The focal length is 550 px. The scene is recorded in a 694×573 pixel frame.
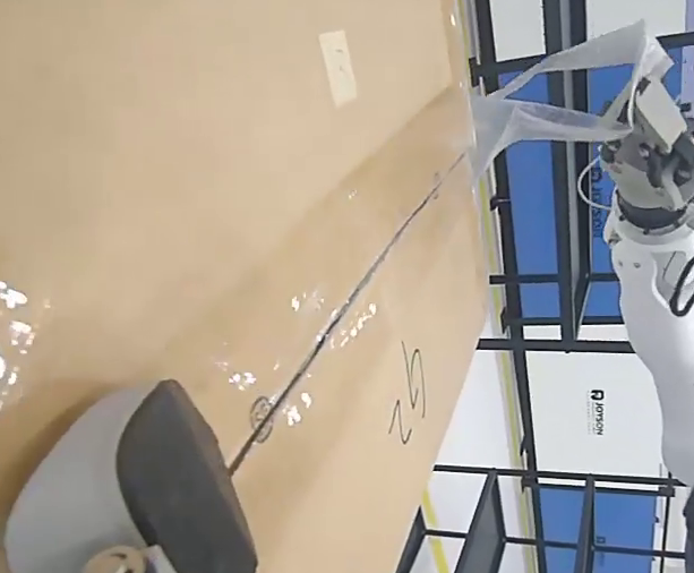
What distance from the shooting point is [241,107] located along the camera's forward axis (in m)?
0.156

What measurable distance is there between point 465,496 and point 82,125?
2691mm

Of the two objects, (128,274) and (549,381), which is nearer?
(128,274)

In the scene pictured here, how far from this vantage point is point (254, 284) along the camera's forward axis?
5.94 inches

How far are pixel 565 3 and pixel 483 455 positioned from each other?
240.1cm

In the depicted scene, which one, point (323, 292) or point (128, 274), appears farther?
point (323, 292)

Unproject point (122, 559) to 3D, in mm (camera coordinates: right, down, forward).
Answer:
(-31, 37, 74)

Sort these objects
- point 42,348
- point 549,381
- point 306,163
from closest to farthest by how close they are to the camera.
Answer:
point 42,348
point 306,163
point 549,381

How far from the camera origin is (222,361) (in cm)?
13.6

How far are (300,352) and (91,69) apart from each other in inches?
3.26

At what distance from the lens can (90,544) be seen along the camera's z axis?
0.079m

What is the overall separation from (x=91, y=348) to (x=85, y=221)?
23 mm

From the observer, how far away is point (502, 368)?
10.606 feet

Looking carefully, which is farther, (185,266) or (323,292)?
(323,292)

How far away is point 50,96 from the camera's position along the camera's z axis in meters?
0.109

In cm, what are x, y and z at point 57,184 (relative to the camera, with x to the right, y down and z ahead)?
(-4.9, -1.7, 10.8)

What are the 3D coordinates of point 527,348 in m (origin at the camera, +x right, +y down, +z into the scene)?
(0.378, 0.124, 1.114)

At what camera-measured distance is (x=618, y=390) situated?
3071mm

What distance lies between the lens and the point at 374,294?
0.690 feet

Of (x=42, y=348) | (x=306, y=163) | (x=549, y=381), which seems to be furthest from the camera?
(x=549, y=381)

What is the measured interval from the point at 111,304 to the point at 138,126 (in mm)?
38

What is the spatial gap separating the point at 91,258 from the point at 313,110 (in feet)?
0.319

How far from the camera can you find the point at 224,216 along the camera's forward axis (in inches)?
5.71
